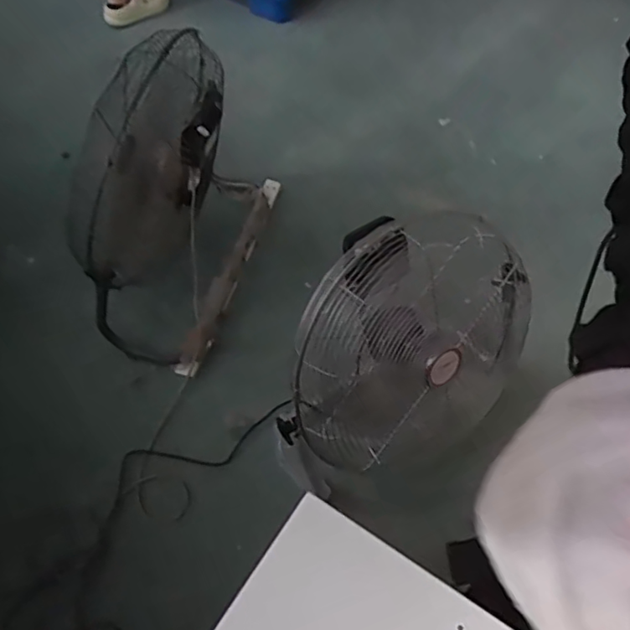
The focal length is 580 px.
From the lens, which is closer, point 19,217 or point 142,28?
point 19,217

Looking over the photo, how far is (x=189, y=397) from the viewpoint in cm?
122.3

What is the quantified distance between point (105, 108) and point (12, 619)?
90.7 cm

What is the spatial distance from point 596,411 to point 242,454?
1024mm

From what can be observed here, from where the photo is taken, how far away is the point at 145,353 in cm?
124.1

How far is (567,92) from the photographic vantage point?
71.24 inches

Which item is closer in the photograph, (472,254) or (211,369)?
(472,254)

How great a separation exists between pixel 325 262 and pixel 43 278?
2.336 ft

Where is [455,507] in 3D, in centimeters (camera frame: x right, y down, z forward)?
(26.5, 36.3, 109.6)

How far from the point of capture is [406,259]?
1004mm

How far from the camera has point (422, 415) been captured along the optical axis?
1.103 metres

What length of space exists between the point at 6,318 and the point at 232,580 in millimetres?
748

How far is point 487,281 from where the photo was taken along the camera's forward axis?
1093 mm

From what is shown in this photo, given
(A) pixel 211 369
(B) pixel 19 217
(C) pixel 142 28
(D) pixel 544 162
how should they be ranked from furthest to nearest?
1. (C) pixel 142 28
2. (D) pixel 544 162
3. (B) pixel 19 217
4. (A) pixel 211 369

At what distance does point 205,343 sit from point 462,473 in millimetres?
605

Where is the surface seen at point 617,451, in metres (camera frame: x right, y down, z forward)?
(0.098, 0.044, 0.188)

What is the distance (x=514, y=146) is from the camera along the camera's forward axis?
1717 mm

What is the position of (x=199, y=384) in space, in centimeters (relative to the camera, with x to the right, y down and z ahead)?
(-24.8, 14.9, 124.7)

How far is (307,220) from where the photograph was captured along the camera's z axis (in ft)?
5.406

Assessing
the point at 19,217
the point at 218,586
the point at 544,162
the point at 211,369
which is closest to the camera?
the point at 218,586

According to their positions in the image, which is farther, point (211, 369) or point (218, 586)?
point (211, 369)

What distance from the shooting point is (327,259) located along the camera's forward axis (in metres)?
1.615

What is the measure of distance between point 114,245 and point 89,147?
21.9 centimetres
